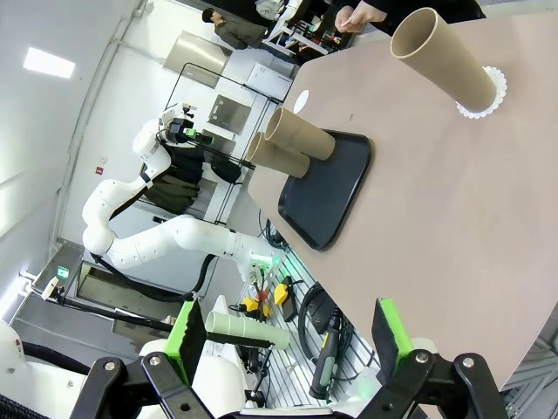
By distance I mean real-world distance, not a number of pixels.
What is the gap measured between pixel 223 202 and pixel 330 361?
166.25 inches

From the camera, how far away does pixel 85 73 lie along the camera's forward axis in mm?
3128

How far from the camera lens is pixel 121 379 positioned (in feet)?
0.281

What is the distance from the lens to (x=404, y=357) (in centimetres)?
9.6

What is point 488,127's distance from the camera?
0.366 m

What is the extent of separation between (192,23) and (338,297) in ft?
14.676

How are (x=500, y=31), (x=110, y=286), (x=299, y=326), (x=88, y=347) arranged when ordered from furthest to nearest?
(x=110, y=286)
(x=88, y=347)
(x=299, y=326)
(x=500, y=31)

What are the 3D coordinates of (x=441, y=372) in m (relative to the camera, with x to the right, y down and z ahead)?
(0.054, 0.051, 0.087)

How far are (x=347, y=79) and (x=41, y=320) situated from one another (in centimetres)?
384.0

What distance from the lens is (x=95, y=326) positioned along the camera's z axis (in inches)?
128.07

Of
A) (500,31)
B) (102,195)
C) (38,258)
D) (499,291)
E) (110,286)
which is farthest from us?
(110,286)

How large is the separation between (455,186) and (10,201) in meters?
3.705

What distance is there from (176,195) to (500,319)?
426.3 cm

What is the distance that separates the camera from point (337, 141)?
2.434 ft

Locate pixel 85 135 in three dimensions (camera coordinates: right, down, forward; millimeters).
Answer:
(-2773, -1192, 3784)

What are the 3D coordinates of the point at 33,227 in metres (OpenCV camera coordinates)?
(-3.120, 0.097, 3.131)

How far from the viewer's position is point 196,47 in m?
3.843

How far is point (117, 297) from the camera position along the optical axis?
4.895 m

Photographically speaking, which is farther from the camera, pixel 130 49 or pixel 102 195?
pixel 130 49

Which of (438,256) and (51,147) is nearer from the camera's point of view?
(438,256)

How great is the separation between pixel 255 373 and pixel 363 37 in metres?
3.015

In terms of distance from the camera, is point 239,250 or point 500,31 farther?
point 239,250

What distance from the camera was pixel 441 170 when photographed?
0.432 meters
